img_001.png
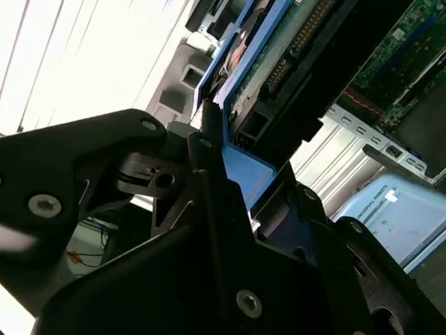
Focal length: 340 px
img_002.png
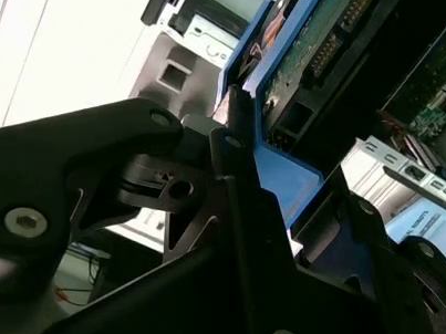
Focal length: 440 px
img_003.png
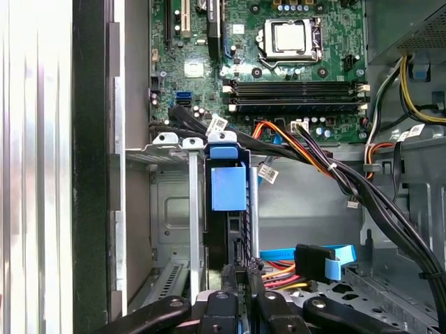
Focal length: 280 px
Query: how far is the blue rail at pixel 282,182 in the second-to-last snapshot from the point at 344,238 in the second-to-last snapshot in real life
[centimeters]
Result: 2.8 centimeters.
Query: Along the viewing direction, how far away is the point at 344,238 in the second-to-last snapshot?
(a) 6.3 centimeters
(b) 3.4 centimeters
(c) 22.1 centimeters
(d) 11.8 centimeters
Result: d
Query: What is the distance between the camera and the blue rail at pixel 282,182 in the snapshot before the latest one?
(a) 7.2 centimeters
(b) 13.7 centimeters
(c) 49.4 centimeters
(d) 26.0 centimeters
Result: b
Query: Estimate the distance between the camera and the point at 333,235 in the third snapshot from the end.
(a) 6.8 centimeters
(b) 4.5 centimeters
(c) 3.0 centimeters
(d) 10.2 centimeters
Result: d
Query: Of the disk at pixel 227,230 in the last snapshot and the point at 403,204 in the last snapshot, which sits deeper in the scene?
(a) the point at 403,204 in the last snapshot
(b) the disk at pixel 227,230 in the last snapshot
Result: a
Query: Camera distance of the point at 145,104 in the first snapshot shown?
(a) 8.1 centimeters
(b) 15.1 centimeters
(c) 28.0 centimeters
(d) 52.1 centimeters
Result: d
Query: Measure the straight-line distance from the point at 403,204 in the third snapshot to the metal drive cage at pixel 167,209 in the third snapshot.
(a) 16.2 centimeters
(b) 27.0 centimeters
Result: b
